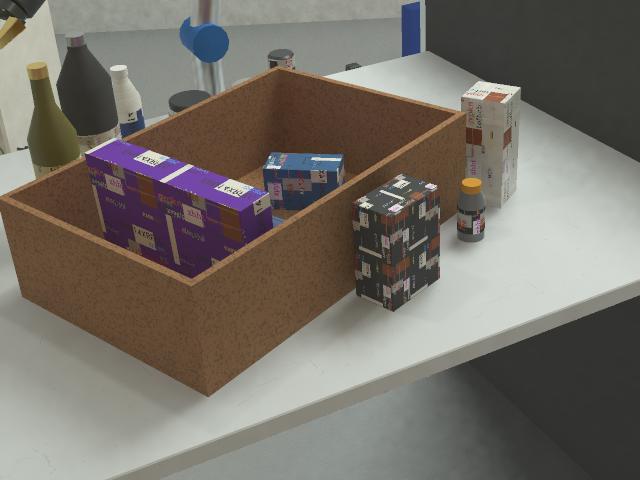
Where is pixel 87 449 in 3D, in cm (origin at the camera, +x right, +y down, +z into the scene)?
(-28.0, 25.2, 119.3)

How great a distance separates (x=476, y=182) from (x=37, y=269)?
66.5 cm

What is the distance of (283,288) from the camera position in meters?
1.320

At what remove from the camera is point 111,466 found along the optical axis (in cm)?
116.5

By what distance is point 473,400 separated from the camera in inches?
95.13

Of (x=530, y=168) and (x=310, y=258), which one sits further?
(x=530, y=168)

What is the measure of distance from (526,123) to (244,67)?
2714 mm

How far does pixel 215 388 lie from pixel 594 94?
3.108 feet

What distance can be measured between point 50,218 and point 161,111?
280.5 cm

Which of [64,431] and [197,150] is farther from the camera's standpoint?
[197,150]

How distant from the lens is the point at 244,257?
1.238 metres

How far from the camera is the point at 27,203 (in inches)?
56.55

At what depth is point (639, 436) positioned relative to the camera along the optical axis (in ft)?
6.474

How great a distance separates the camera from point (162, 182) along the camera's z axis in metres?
1.347

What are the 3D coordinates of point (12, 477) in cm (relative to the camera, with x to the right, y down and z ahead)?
(-36.0, 27.8, 115.9)

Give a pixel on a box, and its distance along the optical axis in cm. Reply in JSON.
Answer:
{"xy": [173, 208], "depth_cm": 135.9}

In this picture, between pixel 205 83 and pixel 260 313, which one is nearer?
pixel 260 313

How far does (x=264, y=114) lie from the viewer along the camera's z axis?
1.783m
